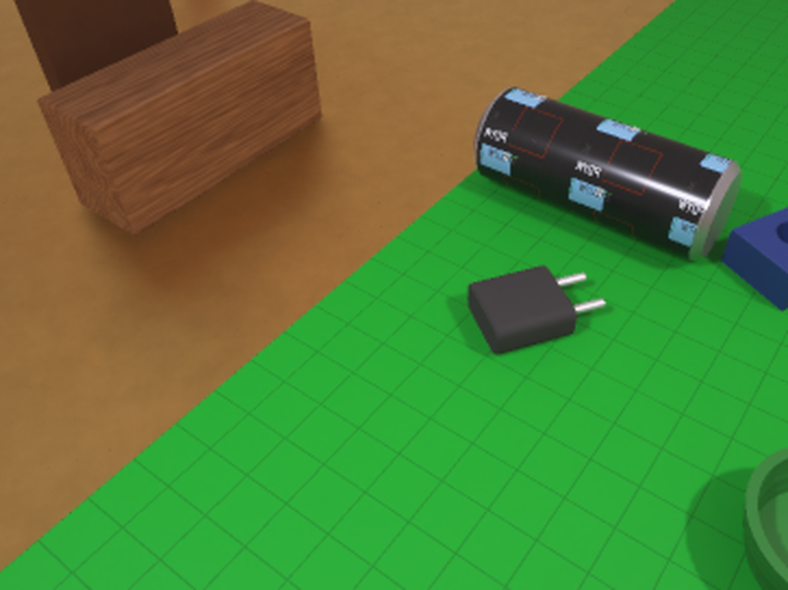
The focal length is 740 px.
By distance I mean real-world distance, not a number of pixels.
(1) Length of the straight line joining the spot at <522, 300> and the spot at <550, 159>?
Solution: ~9 cm
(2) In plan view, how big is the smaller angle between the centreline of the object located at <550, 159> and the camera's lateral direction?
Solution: ~38°
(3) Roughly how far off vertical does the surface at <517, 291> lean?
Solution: ~90°
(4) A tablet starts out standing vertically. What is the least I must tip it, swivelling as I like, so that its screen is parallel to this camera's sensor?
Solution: ~44°
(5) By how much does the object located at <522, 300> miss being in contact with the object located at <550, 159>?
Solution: ~4 cm
